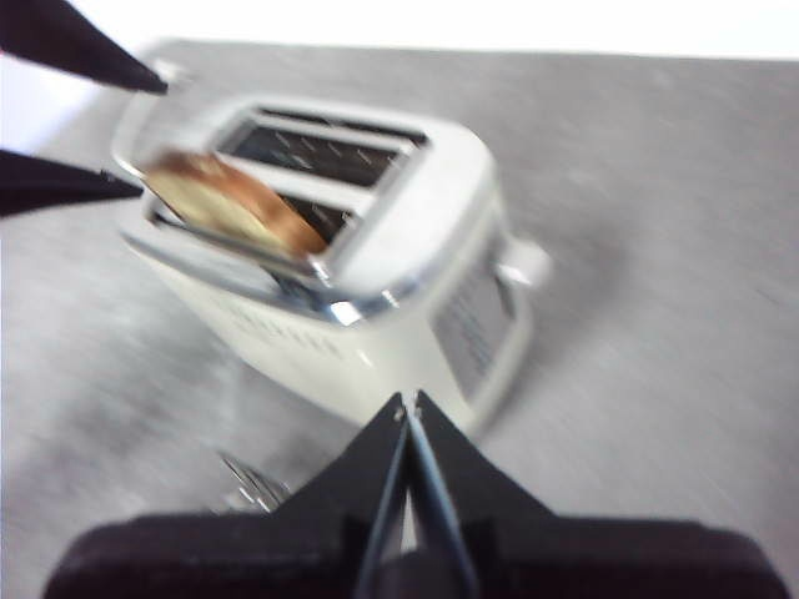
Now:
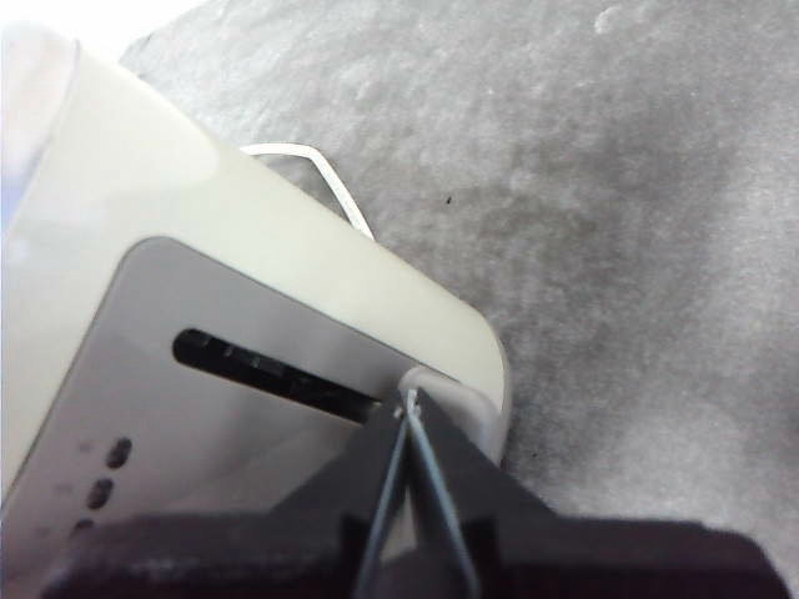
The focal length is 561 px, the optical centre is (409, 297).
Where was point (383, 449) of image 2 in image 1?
on the gripper
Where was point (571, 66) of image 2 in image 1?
[575, 209]
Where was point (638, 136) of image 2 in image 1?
[604, 250]
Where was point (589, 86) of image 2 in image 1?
[583, 221]
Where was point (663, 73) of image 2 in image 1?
[618, 226]
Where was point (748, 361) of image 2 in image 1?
[638, 343]
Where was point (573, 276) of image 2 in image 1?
[567, 300]
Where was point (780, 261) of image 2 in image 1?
[655, 310]
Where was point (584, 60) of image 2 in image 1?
[582, 209]
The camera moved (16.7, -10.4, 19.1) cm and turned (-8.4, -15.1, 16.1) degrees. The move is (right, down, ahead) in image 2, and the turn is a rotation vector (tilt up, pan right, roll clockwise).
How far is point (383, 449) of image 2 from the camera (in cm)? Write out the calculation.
Same point in image 1: it moves with the camera, so can't triangulate
Depth ≈ 9.9 cm
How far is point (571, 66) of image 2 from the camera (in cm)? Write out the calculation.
Same point in image 1: (575, 209)
Lens distortion: small
With the camera's turn undone = (575, 209) rotated by (8.4, 15.1, -16.1) degrees = (713, 33)
Parallax in x = 713 - 571 = 142 px
Pixels from centre = 713 - 409 = 304 px
Depth = (focal length · move right - pixels from centre · move ahead) / parallax = (561 · 16.7 - 304 · 19.1) / 142 = (9368.7 - 5806.4) / 142 = 3562.3 / 142 = 25.1 cm
